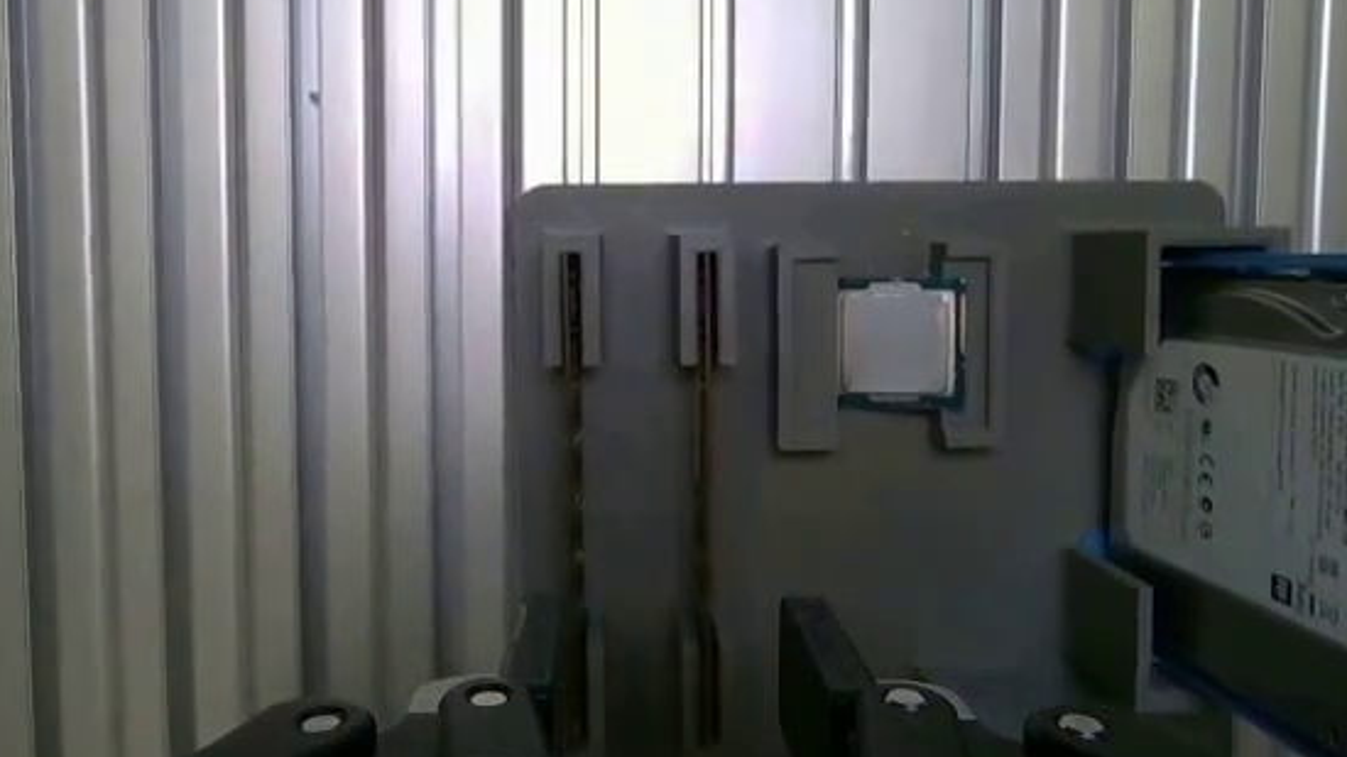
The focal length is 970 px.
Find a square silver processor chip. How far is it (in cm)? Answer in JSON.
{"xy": [895, 324], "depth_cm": 26.8}
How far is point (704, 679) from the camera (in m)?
0.27
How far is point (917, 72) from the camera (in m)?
0.28
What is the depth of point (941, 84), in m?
0.28
